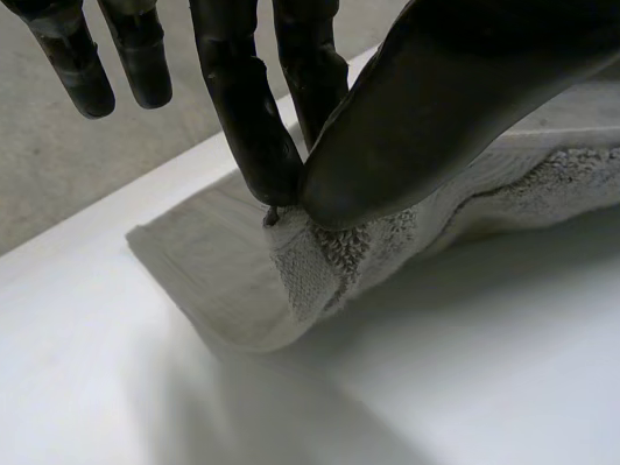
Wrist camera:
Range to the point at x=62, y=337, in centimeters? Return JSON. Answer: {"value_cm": 33}
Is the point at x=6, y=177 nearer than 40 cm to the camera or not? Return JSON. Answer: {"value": false}
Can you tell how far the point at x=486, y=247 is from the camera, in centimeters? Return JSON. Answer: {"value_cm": 24}
